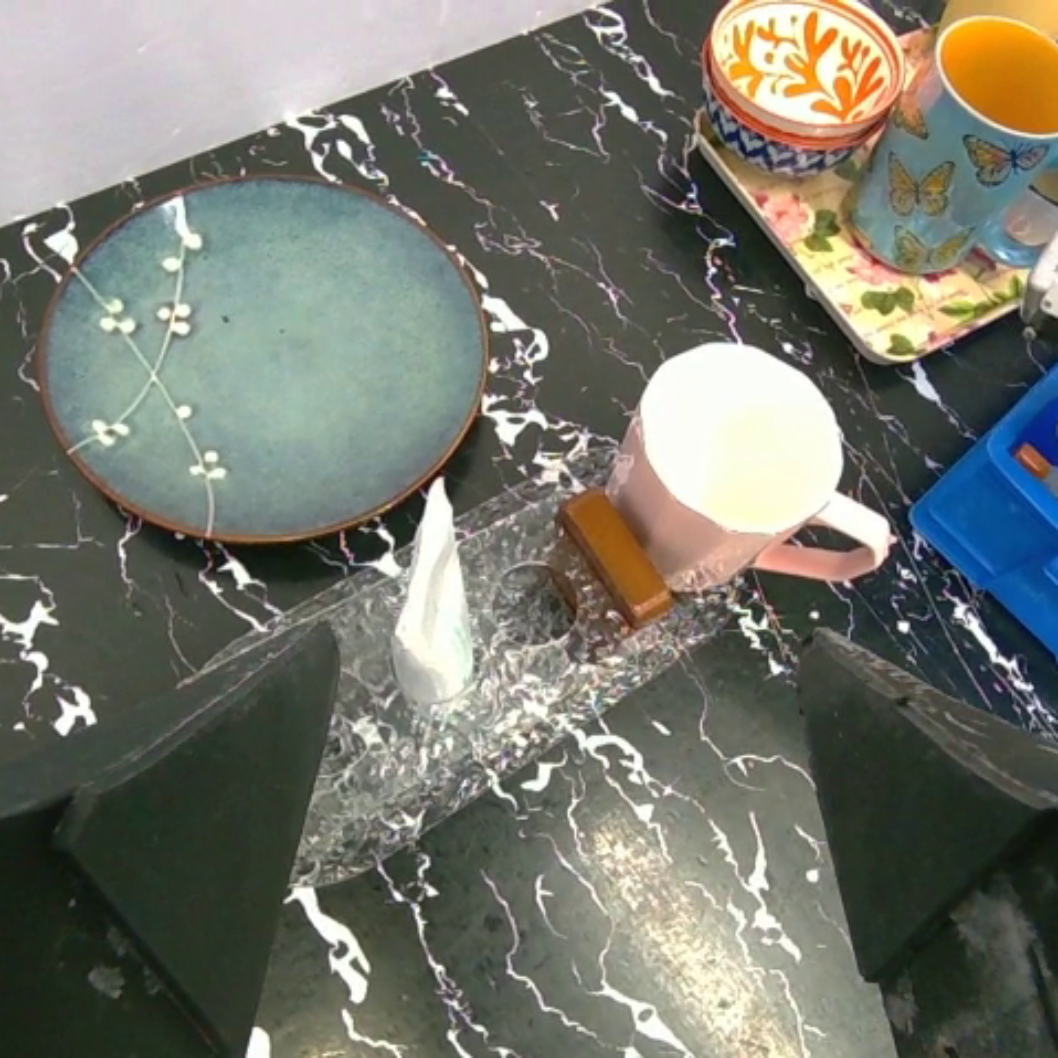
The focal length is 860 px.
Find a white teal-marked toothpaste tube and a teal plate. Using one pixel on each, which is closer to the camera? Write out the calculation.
White teal-marked toothpaste tube: pixel (434, 608), depth ≈ 25.5 cm
Teal plate: pixel (261, 354), depth ≈ 43.9 cm
Comparison: 25.5 < 43.9
Closer: white teal-marked toothpaste tube
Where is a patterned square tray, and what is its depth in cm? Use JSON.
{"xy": [858, 288], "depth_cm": 52.5}
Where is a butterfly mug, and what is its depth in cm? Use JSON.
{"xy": [968, 144], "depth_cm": 44.0}
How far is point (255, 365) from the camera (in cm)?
43.7
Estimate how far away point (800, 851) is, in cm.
39.7
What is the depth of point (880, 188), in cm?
49.8
